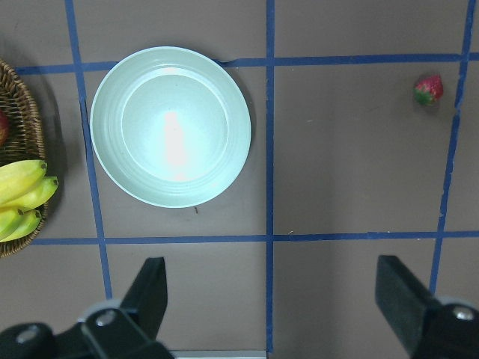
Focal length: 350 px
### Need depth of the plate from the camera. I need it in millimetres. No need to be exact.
It's 444 millimetres away.

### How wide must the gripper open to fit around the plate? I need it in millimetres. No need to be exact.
Roughly 195 millimetres.

